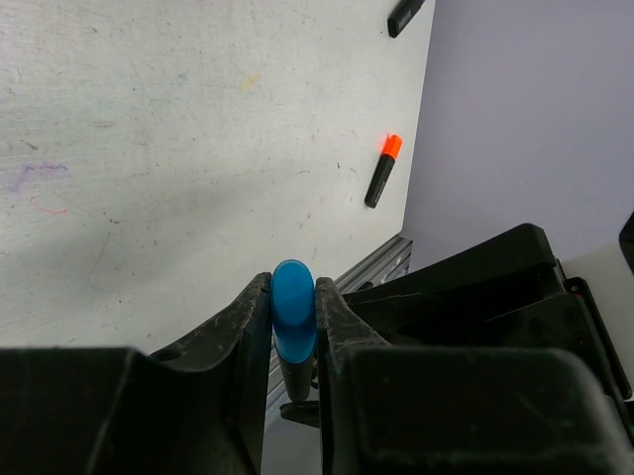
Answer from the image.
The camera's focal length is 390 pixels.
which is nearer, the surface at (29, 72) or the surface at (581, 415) The surface at (581, 415)
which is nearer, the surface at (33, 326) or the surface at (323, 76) The surface at (33, 326)
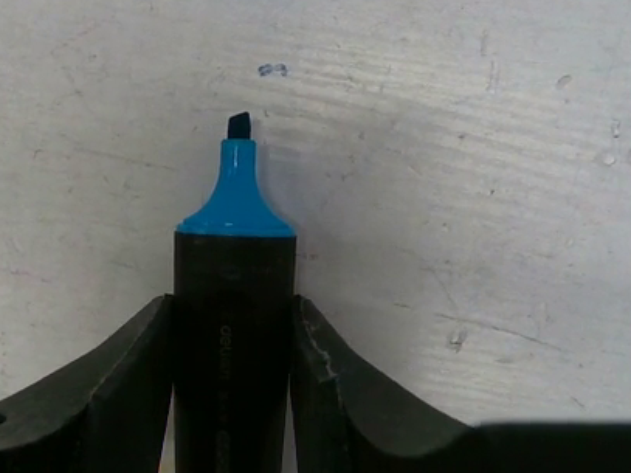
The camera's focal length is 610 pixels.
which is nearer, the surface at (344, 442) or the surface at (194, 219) The surface at (344, 442)
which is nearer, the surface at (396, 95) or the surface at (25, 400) The surface at (25, 400)
